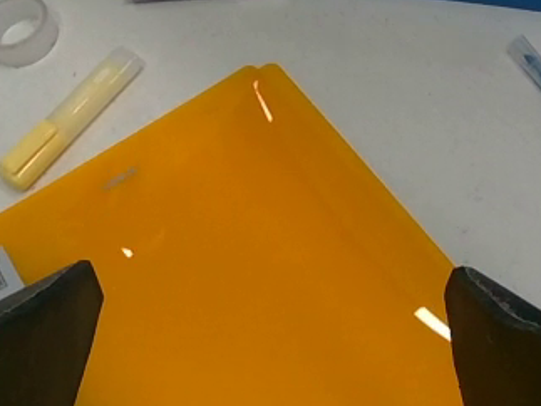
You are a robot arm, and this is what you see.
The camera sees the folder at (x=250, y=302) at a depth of 0.36 m.
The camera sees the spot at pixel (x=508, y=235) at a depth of 0.37 m.
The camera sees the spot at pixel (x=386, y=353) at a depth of 0.34 m.
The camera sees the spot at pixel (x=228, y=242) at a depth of 0.38 m.
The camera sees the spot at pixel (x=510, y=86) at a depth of 0.41 m.
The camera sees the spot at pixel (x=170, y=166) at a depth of 0.41 m.
